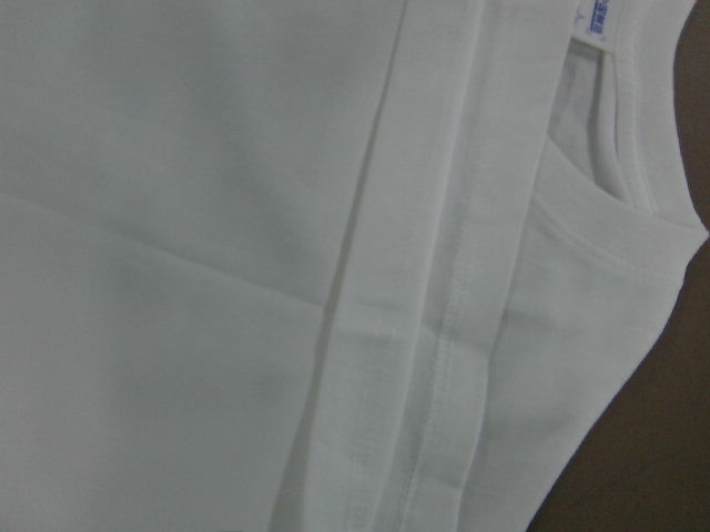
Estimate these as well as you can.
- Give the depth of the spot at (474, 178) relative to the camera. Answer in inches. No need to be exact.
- 8 in
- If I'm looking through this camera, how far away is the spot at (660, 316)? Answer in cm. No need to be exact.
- 20 cm
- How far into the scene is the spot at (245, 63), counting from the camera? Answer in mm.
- 200 mm
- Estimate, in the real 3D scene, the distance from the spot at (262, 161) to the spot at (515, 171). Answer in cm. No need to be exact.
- 10 cm
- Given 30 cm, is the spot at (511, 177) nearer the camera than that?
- yes
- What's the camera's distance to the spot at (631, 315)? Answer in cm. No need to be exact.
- 20 cm
